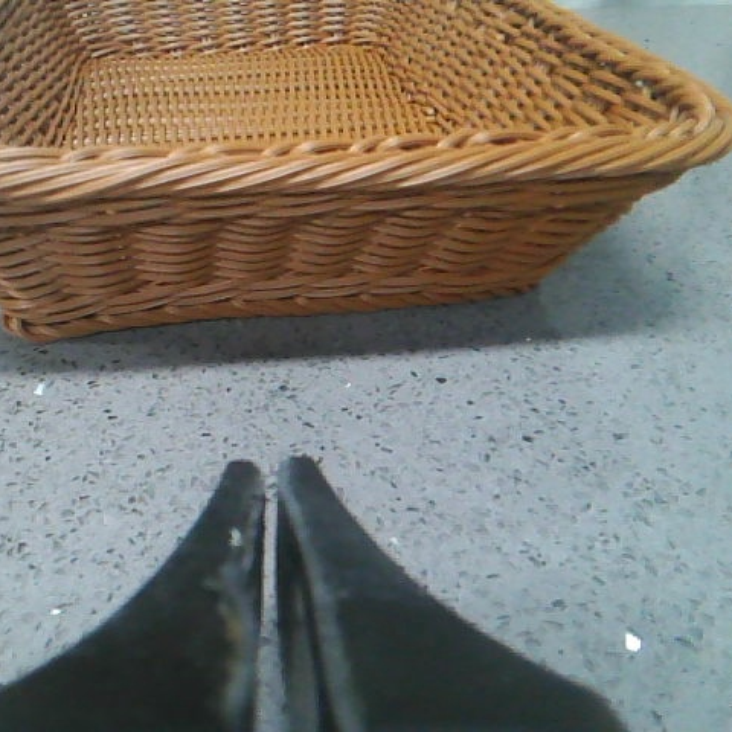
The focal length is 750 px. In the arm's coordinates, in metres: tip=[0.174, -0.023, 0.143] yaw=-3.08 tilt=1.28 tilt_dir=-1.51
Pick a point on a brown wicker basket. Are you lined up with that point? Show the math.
Brown wicker basket: pixel (266, 229)
Where the gripper would land, going straight down: (256, 686)
Error right in the picture: about 0.000 m
Error up in the picture: about 0.105 m
Picture right, in the arm's axes = (cos(yaw), sin(yaw)) = (cos(-3.08), sin(-3.08)) = (-0.998, -0.062)
Picture up, in the arm's axes = (-sin(yaw), cos(yaw)) = (0.062, -0.998)
Move = error right * picture right + error up * picture up = 0.000 * (-0.998, -0.062) + 0.105 * (0.062, -0.998) = (0.007, -0.105) m
New position = tip + move = (0.174, -0.023) + (0.007, -0.105) = (0.181, -0.128) m
Distance to move = sqrt(0.007^2 + (-0.105)^2) = 0.105 m
Lined up (within 0.02 m)? 0.105 >= 0.02, so no
